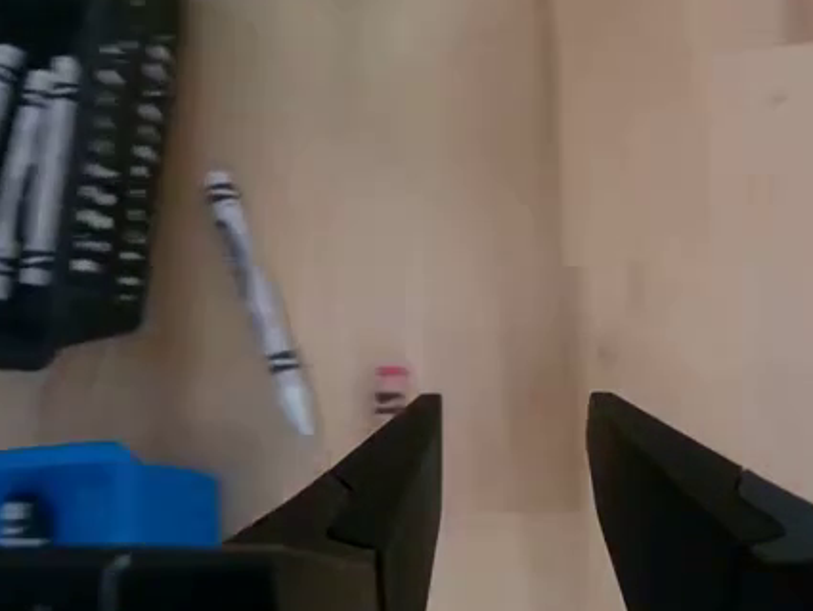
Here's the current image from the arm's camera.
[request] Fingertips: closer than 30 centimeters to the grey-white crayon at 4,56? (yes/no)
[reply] yes
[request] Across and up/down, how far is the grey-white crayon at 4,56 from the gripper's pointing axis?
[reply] left 17.5 centimeters and up 6.4 centimeters
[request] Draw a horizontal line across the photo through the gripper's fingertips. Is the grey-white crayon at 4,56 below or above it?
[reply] above
